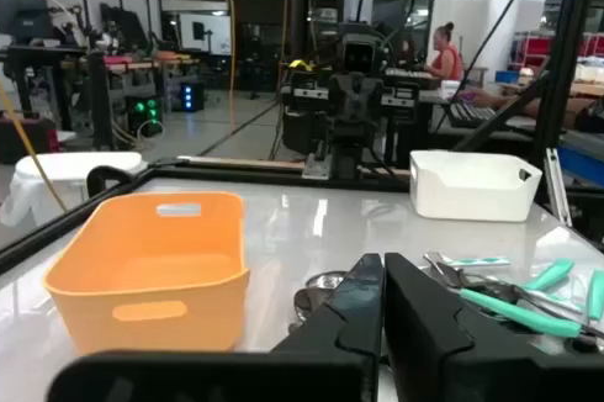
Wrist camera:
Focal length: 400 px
Would you need to slide right to line up with the teal handle at (x=565, y=328)?
A) No
B) Yes
B) Yes
fingertips to the teal handle at (x=565, y=328), forward component along the approach axis only?
A) 624 millimeters
B) 353 millimeters
C) 200 millimeters
D) 113 millimeters
C) 200 millimeters
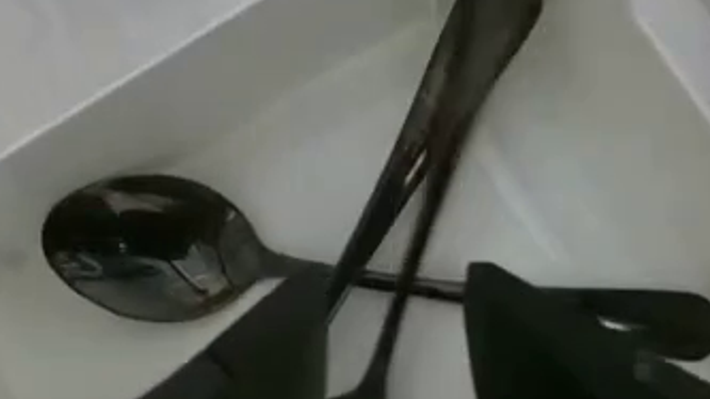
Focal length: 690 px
Would you need to slide right to line up with the black spoon at (x=156, y=250)?
A) No
B) Yes
A) No
fingertips to the black spoon at (x=156, y=250), forward component along the approach axis only?
A) 27 millimeters
B) 57 millimeters
B) 57 millimeters
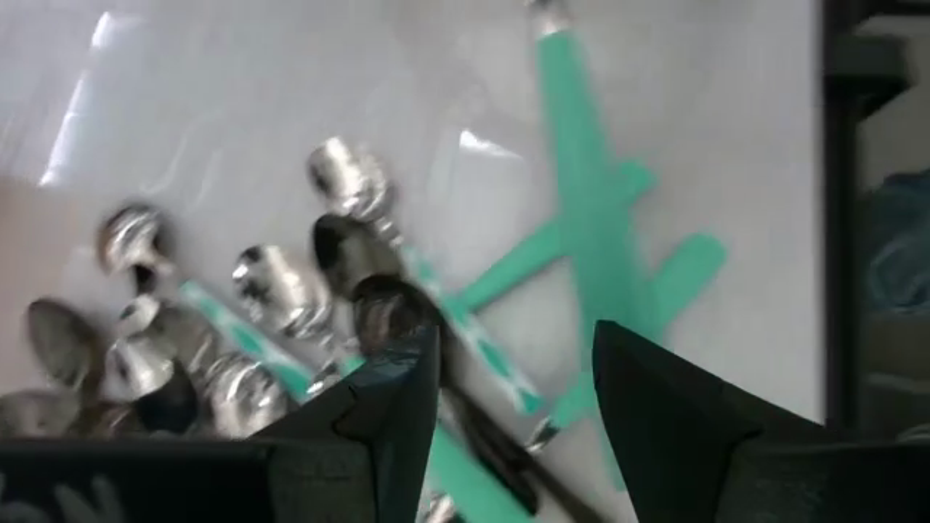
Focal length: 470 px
fingertips to the striped teal-and-white handle at (x=515, y=384), forward component along the approach axis only?
A) 79 millimeters
B) 316 millimeters
C) 40 millimeters
D) 158 millimeters
A) 79 millimeters
